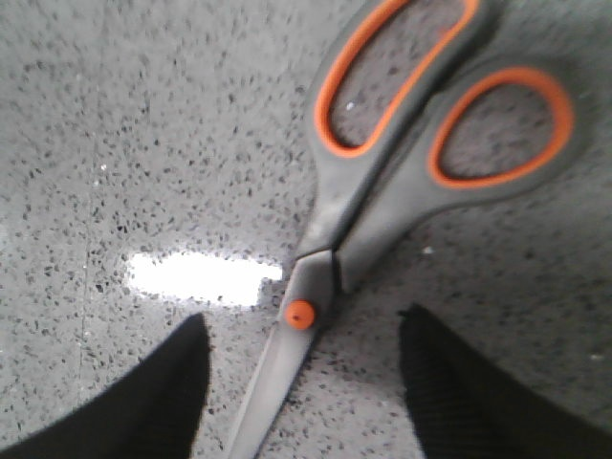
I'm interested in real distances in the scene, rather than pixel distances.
Prompt: Point (426, 426) to point (270, 339), how far? No need to be exact.
Response: around 8 cm

Prompt: Of point (426, 426) and point (376, 441), which sits deeper in the scene?
Response: point (376, 441)

Prompt: depth of point (3, 209)
No need to be exact.
Response: around 19 cm

